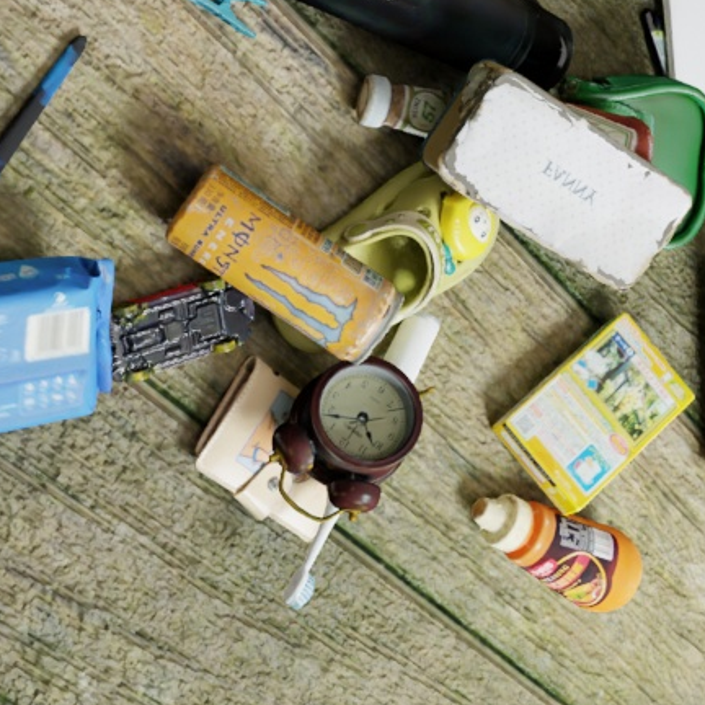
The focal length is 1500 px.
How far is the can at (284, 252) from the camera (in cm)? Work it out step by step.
Edge pixels: (187, 197), (384, 335)
Real span across the view ≈ 15.0 cm
Apparent span = √((384 - 187)² + (335 - 197)²) = 241 px
Depth = focal length · real span / apparent span = 1500 · 15.0 / 241 = 93.4 cm
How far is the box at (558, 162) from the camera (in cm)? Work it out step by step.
Edge pixels: (446, 111), (664, 247)
Real span across the view ≈ 16.9 cm
Apparent span = √((664 - 446)² + (247 - 111)²) = 257 px
Depth = focal length · real span / apparent span = 1500 · 16.9 / 257 = 98.6 cm
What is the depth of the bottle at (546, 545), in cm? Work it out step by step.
Edge pixels: (471, 519), (642, 579)
Real span across the view ≈ 13.6 cm
Apparent span = √((642 - 471)² + (579 - 519)²) = 181 px
Depth = focal length · real span / apparent span = 1500 · 13.6 / 181 = 112.7 cm
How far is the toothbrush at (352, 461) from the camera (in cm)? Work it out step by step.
Edge pixels: (430, 316), (294, 609)
Real span across the view ≈ 21.7 cm
Apparent span = √((430 - 294)² + (609 - 316)²) = 323 px
Depth = focal length · real span / apparent span = 1500 · 21.7 / 323 = 100.8 cm
